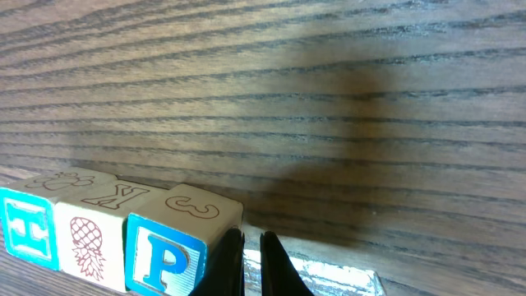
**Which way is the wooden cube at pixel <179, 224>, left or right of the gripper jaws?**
left

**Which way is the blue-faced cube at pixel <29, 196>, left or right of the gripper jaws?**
left

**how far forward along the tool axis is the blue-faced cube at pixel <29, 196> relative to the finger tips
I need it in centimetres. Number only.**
1.0

